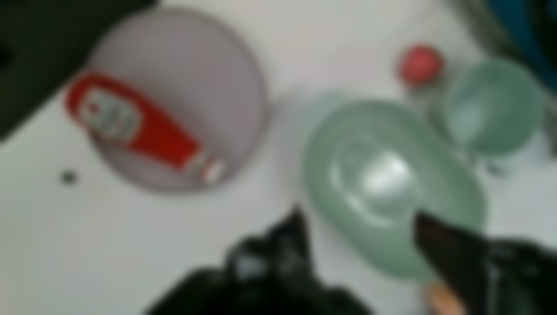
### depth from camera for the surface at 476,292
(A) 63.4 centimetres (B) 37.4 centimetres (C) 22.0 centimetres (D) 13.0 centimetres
D

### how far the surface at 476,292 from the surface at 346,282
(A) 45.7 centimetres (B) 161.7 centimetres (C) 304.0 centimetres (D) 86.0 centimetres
A

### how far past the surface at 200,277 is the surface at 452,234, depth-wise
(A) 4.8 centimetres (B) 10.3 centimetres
A

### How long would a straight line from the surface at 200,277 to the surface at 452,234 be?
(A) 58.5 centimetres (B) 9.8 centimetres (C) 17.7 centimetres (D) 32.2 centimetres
B

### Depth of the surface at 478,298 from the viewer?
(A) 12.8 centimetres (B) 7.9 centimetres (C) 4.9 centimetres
A

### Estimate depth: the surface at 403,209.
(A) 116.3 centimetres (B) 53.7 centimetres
B

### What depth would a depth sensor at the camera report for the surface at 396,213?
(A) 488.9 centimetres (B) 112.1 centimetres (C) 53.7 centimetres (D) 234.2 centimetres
C

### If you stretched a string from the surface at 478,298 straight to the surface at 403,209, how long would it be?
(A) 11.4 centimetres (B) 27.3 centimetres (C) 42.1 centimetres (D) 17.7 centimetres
C

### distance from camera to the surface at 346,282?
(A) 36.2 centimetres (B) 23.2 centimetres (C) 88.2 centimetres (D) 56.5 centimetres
D

